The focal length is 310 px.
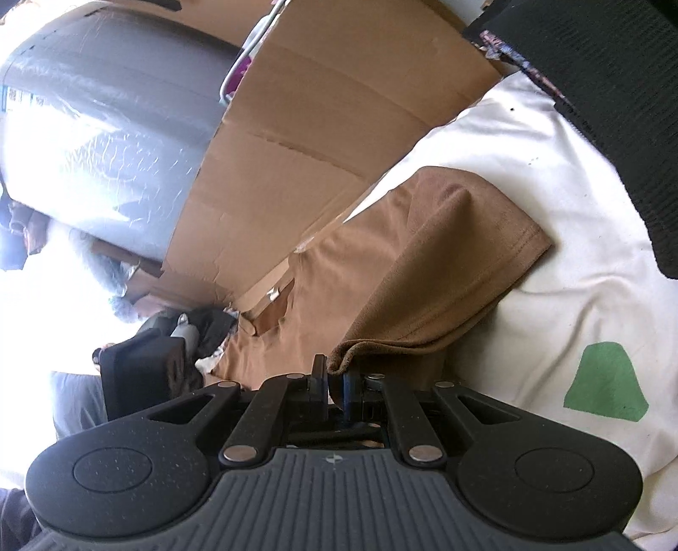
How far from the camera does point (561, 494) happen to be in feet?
0.128

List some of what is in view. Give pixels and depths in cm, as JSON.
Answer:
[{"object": "sleeve", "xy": [479, 237], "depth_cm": 16.4}]

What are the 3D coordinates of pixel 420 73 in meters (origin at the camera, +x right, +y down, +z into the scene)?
(0.083, -0.211, 0.256)

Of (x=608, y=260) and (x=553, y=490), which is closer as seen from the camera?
(x=553, y=490)

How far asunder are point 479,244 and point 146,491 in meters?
0.178

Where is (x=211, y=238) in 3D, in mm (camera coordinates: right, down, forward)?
(-244, -97, 592)

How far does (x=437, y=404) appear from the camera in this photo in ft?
0.273

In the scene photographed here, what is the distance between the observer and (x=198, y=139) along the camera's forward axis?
45.4 cm

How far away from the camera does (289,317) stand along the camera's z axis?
463 mm

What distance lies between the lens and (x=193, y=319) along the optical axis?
0.809 metres

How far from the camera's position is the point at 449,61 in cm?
23.8

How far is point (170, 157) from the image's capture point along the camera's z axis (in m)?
0.465

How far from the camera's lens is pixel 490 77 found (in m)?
0.247

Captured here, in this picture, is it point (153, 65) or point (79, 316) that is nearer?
point (153, 65)

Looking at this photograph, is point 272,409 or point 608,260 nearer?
point 272,409

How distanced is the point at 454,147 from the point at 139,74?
0.543 metres

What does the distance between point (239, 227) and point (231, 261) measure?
0.431ft

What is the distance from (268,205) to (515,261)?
40.5cm
